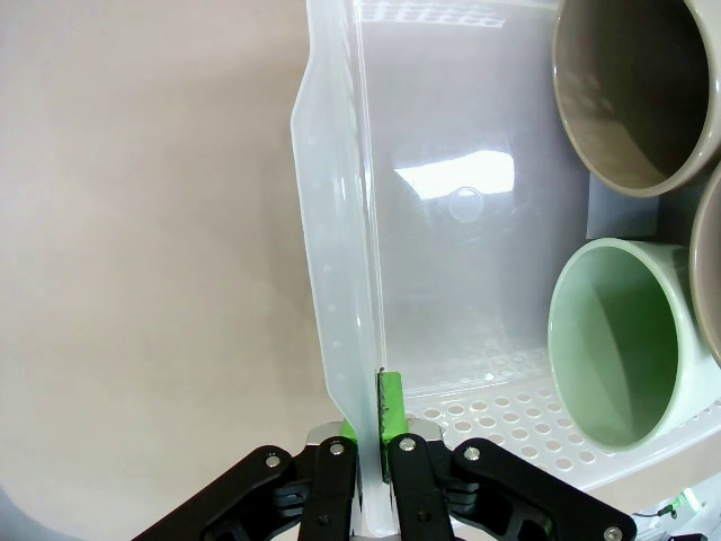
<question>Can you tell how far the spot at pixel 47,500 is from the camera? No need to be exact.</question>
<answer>Around 0.22 m</answer>
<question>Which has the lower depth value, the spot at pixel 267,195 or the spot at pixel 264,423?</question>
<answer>The spot at pixel 267,195</answer>
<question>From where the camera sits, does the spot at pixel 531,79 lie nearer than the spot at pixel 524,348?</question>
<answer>Yes</answer>
